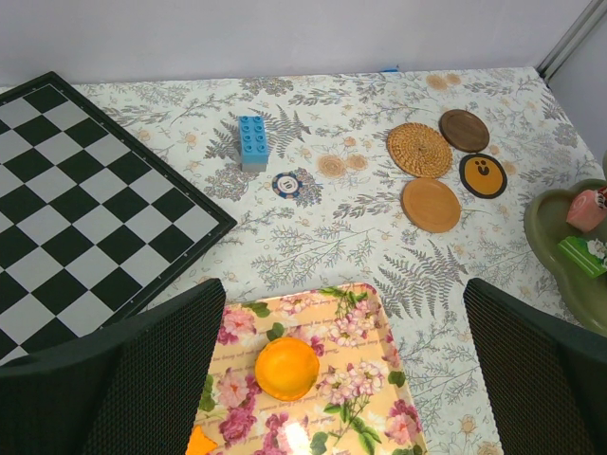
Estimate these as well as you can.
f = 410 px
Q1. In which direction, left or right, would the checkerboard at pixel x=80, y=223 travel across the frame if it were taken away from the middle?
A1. Left.

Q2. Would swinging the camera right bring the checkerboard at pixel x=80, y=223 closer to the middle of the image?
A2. No.

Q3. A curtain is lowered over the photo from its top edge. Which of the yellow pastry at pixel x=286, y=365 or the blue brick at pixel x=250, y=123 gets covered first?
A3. The blue brick.

